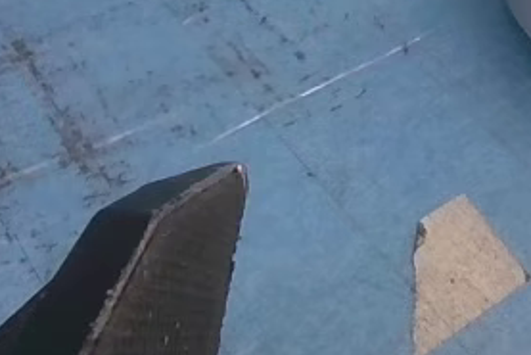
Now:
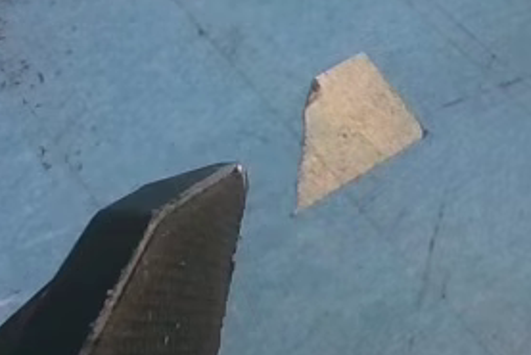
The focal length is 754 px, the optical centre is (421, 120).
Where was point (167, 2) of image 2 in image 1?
[276, 143]
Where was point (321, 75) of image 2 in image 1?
[425, 218]
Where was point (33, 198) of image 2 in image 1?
hidden
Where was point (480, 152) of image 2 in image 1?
out of view
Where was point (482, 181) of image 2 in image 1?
out of view
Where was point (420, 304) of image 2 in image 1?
out of view
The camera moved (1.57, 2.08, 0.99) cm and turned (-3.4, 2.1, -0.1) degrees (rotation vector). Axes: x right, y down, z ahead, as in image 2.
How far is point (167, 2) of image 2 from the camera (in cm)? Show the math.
Match in image 1: (276, 143)
Lens distortion: small
Corrected for the turn = (276, 143) rotated by (3.4, -2.1, 0.1) degrees = (247, 98)
Shift in y = 98 - 2 = 96 px
Pixels from centre = 98 - 120 = -22 px
Depth = (focal length × move down - pixels from centre × move ahead) / shift = (754 × 2.08 - (-22) × 0.99) / 96 = (1568.32 - (-21.78)) / 96 = 1590.1 / 96 = 16.6 cm
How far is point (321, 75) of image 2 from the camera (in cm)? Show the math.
Match in image 1: (425, 218)
Lens distortion: small
Corrected for the turn = (425, 218) rotated by (3.4, -2.1, 0.1) degrees = (397, 173)
Shift in y = 173 - 75 = 98 px
Pixels from centre = 173 - 120 = 53 px
Depth = (focal length × move down - pixels from centre × move ahead) / shift = (754 × 2.08 - 53 × 0.99) / 98 = (1568.32 - 52.47) / 98 = 1515.85 / 98 = 15.5 cm
